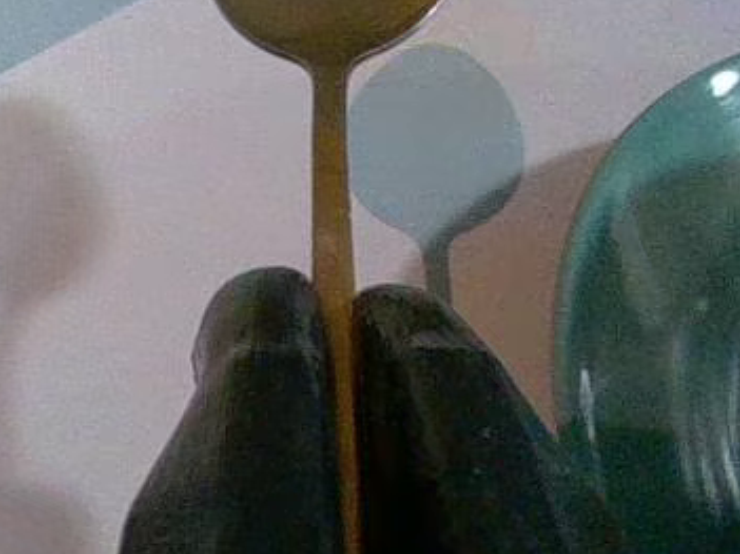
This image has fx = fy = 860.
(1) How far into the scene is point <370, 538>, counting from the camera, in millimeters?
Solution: Roughly 77mm.
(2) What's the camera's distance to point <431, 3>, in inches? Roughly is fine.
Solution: Roughly 5in.
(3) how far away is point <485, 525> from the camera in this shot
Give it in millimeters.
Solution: Roughly 62mm.
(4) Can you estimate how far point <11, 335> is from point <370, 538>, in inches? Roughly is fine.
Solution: Roughly 4in.
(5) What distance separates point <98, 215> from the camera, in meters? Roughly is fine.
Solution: Roughly 0.18m.
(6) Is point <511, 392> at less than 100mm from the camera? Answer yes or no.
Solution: Yes.
